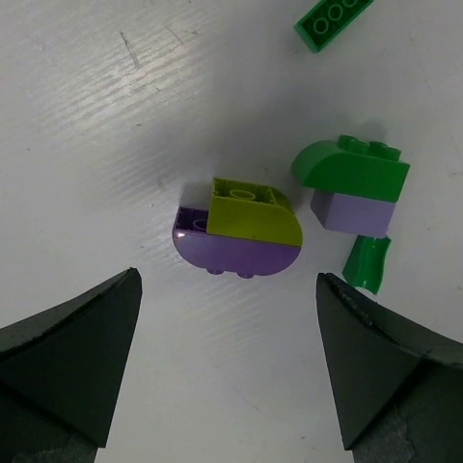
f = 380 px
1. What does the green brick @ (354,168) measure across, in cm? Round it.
Approximately 3 cm
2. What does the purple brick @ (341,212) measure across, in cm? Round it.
Approximately 2 cm
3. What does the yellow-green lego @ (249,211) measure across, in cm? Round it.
Approximately 4 cm
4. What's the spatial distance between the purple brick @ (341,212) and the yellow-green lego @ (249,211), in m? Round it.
Approximately 0.04 m
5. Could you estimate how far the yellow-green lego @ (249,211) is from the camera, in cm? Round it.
Approximately 18 cm
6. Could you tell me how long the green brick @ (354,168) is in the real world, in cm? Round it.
Approximately 5 cm
